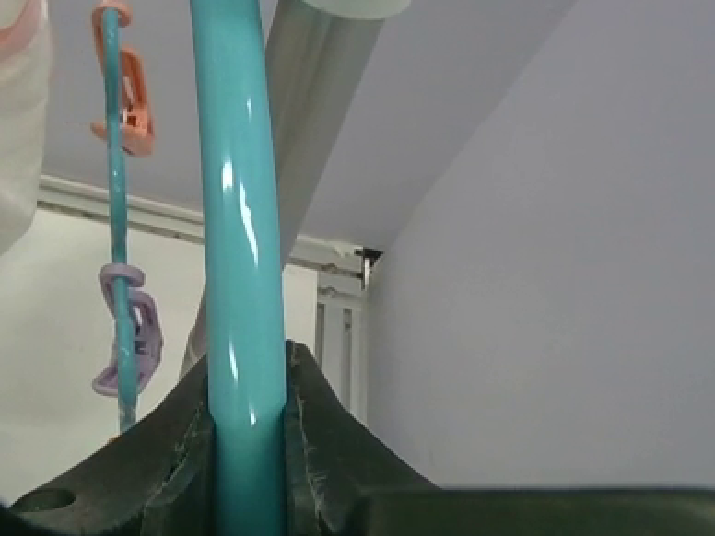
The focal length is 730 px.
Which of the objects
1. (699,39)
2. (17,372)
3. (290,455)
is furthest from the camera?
(17,372)

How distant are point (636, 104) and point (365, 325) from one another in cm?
39.1

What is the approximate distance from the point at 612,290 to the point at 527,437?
0.117 metres

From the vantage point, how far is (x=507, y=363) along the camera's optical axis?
532 millimetres

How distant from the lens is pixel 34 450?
560 mm

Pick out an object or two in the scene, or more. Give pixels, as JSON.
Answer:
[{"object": "teal hanger", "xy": [242, 190]}]

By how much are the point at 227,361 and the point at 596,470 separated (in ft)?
1.207

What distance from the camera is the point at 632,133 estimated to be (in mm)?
452

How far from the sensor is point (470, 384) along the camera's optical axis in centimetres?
57.4

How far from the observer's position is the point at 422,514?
0.035 m

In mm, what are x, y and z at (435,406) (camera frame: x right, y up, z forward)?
(64, -116, 622)

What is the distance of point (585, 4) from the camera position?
1.725 ft

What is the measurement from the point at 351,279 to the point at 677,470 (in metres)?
0.459

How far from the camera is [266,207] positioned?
0.374 ft

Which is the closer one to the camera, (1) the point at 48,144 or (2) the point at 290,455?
(2) the point at 290,455

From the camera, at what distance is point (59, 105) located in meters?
0.624

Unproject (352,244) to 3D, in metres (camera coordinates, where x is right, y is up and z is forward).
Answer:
(-0.007, 0.026, 0.789)

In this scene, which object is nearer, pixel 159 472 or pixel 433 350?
pixel 159 472
